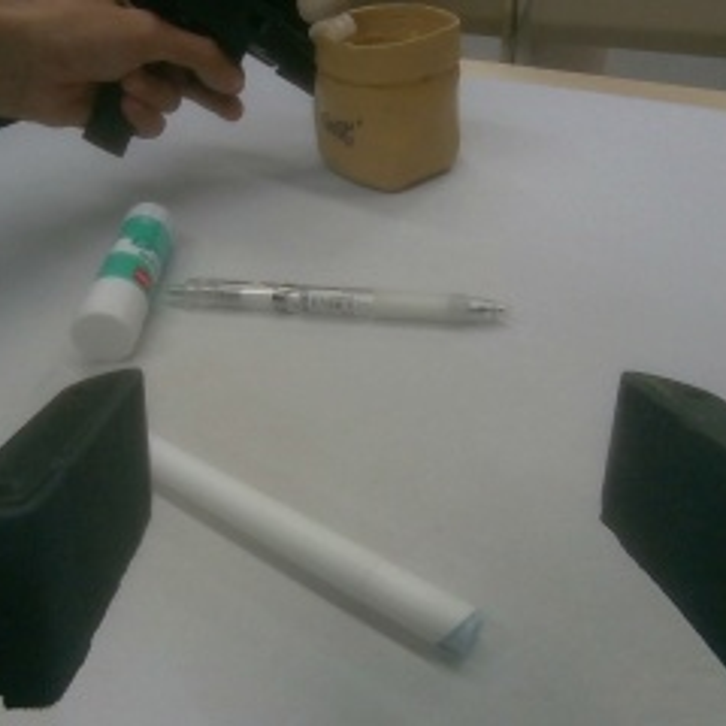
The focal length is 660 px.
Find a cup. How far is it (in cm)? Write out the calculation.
Pixel: (385, 113)
Edge pixels: (316, 96), (455, 96)
Size in pixels = 455 - 316 = 139 px
Physical size ≈ 7.3 cm
Distance = focal length * physical size / size in pixels = 660 * 7.3 / 139 = 34.7 cm
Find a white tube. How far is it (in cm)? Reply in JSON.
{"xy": [428, 612], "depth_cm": 16.1}
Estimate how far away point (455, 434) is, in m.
0.221
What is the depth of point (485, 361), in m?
0.247
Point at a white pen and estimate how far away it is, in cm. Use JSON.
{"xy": [204, 291], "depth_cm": 29.5}
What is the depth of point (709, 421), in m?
0.081
